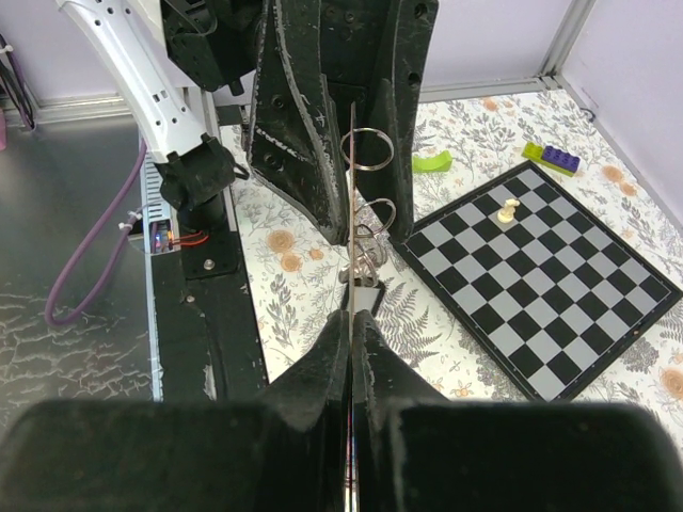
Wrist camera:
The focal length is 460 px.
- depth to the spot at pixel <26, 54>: 0.720m
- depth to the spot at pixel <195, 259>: 0.634m
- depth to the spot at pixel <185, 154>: 0.545m
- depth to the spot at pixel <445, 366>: 0.586m
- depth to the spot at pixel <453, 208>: 0.706m
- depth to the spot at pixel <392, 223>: 0.212m
